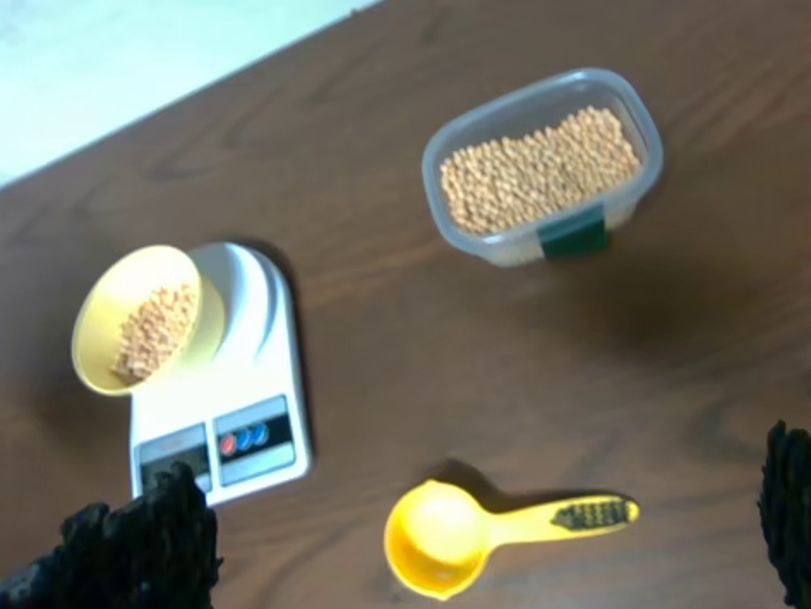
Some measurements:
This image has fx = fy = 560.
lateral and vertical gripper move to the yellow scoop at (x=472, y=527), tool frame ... 0.3 cm right; 20.1 cm down.
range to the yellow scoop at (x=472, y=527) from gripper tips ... 27.7 cm.
